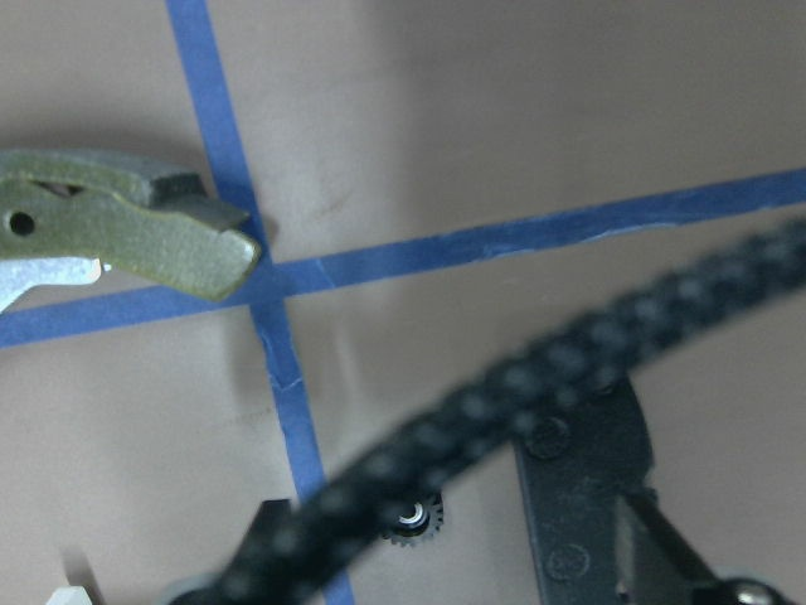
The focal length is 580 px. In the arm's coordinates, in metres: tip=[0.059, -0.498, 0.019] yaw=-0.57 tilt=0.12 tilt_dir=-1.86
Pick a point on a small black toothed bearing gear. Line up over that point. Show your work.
Small black toothed bearing gear: pixel (418, 526)
Going straight down, the gripper lands at: (444, 471)
Gap right in the image ≈ -0.008 m
Gap up in the image ≈ -0.021 m
Image right, in the arm's axes = (cos(yaw), sin(yaw)) = (cos(-0.57), sin(-0.57)) = (0.842, -0.540)
Image up, in the arm's axes = (-sin(yaw), cos(yaw)) = (0.540, 0.842)
Move = gap right × image right + gap up × image up = -0.008 × (0.842, -0.540) + (-0.021) × (0.540, 0.842) = (-0.018, -0.013) m
Goal = tip + move = (0.059, -0.498) + (-0.018, -0.013) = (0.041, -0.511) m
Length of the move = √((-0.018)² + (-0.013)²) = 0.022 m
Lined up before moving (within 0.02 m)? 0.022 ≥ 0.02, so no
